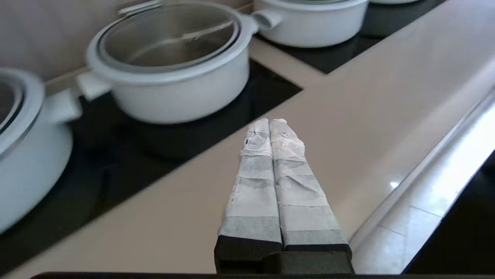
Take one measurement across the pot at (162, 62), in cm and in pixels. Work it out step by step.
Physical size ~ 31.3 cm
Edge pixels: (87, 62), (249, 62)
Size in pixels = 249 - 87 = 162 px
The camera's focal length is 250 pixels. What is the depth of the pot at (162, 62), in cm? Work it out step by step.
Depth = focal length * physical size / size in pixels = 250 * 31.3 / 162 = 48.3 cm
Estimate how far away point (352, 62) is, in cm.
62.8
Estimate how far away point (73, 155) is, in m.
0.478
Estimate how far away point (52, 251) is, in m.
0.363
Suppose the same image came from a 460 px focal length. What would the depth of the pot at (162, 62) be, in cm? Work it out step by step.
Depth = focal length * physical size / size in pixels = 460 * 31.3 / 162 = 88.9 cm
